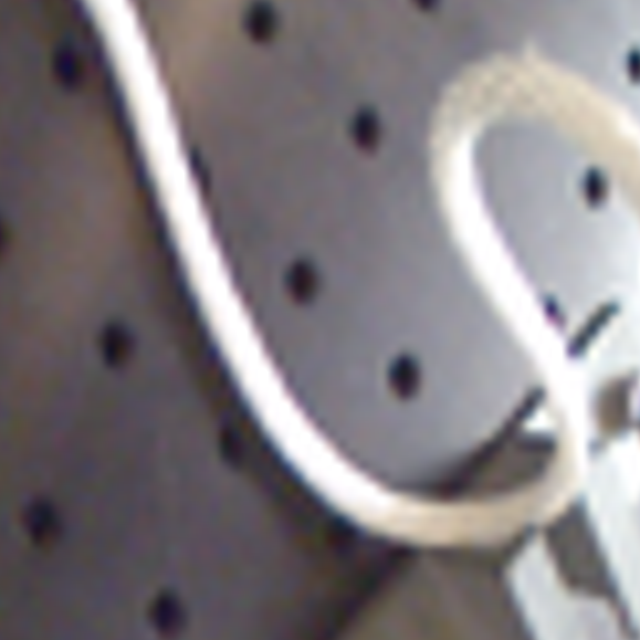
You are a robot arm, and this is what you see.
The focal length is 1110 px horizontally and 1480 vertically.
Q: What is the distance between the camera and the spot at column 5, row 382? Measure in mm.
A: approximately 167 mm
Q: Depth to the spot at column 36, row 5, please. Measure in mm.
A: approximately 169 mm
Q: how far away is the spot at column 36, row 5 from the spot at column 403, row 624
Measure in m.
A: approximately 0.103 m
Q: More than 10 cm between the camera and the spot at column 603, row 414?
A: yep
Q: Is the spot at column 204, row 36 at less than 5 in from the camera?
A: nope
